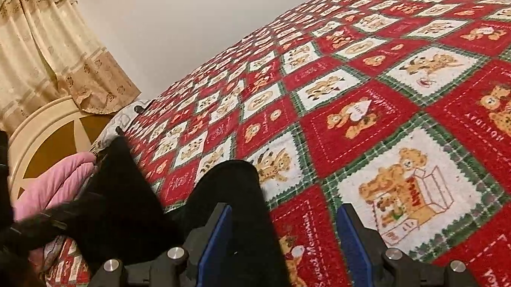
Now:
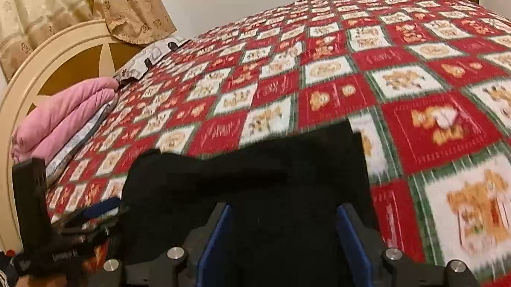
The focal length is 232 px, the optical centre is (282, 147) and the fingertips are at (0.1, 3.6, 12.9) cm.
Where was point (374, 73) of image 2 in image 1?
[299, 91]
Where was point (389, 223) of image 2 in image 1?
[306, 231]
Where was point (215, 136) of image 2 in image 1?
[175, 188]
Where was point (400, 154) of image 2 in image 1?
[314, 160]
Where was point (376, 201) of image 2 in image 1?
[293, 212]
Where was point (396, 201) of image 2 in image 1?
[311, 207]
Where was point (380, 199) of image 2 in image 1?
[297, 210]
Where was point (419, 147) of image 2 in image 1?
[332, 147]
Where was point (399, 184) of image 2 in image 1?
[314, 190]
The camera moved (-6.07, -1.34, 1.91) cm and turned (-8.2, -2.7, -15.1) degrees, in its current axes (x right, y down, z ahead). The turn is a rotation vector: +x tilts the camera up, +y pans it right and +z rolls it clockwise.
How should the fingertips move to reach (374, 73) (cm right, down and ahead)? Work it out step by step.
In image 1: (299, 91)
Lens distortion: too large to triangulate
Depth: about 28.8 cm
Right of the camera: about 12.6 cm
Down from the camera: about -10.2 cm
From the fingertips = (right, down, depth) - fingertips = (12.6, -10.2, 28.8) - (0.1, 3.6, 12.9) = (12.5, -13.8, 15.9) cm
If I closed now, would that point be between the fingertips? no
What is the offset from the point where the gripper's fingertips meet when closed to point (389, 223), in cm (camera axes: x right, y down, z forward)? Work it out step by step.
In image 1: (306, 231)
Lens distortion: too large to triangulate
Depth: about 13.8 cm
Right of the camera: about 7.2 cm
Down from the camera: about 5.1 cm
From the fingertips = (right, down, depth) - fingertips = (7.2, 5.1, 13.8) - (0.1, 3.6, 12.9) = (7.1, 1.5, 0.9) cm
If I closed now, would that point be between the fingertips? no
